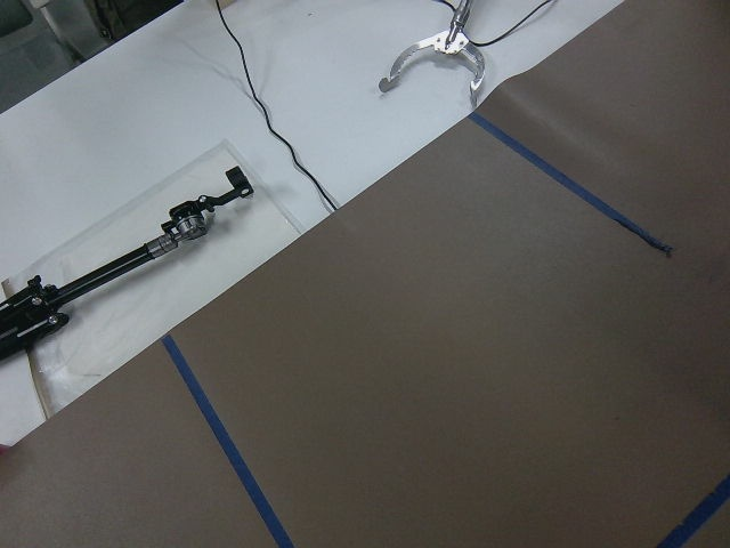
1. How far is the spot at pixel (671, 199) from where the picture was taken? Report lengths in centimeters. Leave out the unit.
49
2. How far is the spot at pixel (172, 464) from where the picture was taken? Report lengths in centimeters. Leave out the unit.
46
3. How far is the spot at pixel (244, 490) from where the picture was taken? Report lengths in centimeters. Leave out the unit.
44
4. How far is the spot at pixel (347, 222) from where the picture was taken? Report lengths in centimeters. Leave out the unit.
55
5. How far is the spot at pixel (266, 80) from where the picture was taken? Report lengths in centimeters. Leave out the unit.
85
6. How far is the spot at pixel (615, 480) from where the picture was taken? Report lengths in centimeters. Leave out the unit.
39
